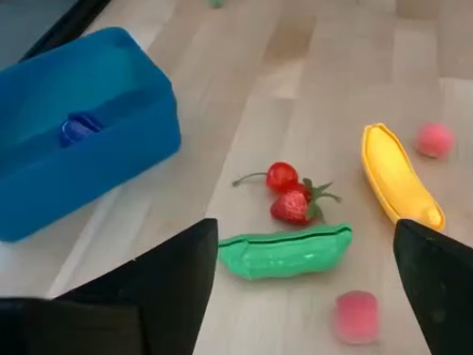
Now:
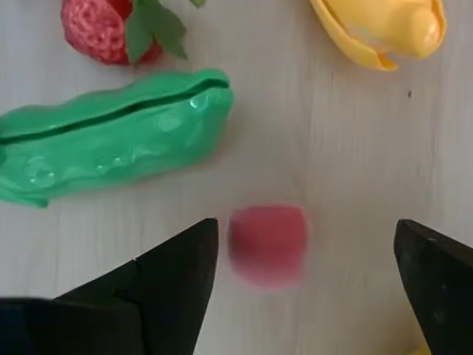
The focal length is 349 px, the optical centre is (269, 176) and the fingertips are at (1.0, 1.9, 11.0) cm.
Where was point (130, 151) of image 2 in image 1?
[302, 255]
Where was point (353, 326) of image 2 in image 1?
out of view
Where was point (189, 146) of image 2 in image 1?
[328, 258]
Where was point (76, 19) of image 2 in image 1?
[289, 200]
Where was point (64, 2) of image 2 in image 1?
[284, 195]
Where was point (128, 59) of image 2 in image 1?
[305, 219]
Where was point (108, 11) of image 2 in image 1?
[303, 199]
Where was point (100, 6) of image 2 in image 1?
[301, 197]
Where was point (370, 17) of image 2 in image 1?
[411, 212]
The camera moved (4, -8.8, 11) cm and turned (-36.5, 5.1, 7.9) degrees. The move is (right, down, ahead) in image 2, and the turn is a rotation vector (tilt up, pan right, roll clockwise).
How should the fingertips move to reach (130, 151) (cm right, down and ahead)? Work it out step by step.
In image 1: (302, 255)
Lens distortion: small
Without the rotation = (302, 255) rotated by (36.5, -5.1, -7.9) degrees = (266, 20)
Shift in x = 266 - 130 = 136 px
Pixels from centre = 266 - 269 = -3 px
Depth = (focal length * move right - pixels from centre * move ahead) / shift = (349 * 4 - (-3) * 11) / 136 = (1396 - (-33)) / 136 = 1429 / 136 = 10.5 cm
Right of the camera = (x - centre x) * depth / focal length = (130 - 269) * 10.5 / 349 = -4.2 cm
Down from the camera = (y - centre y) * depth / focal length = (151 - 176) * 10.5 / 349 = -0.8 cm
Offset = (right, down, depth) - fingertips = (-4.2, -0.8, 10.5) - (1.0, 1.9, 11.0) = (-5.2, -2.7, -0.5) cm
Would the fingertips close on that exact spot? no
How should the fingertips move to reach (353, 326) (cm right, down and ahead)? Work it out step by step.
In image 1: out of view, so can't triangulate
Depth by eye ~ 12.7 cm
Right of the camera = (x - centre x) * depth / focal length = (353 - 269) * 12.7 / 349 = 3.1 cm
Down from the camera = (y - centre y) * depth / focal length = (326 - 176) * 12.7 / 349 = 5.5 cm
Offset = (right, down, depth) - fingertips = (3.1, 5.5, 12.7) - (1.0, 1.9, 11.0) = (2.1, 3.6, 1.7) cm
Would the fingertips close on that exact spot? no
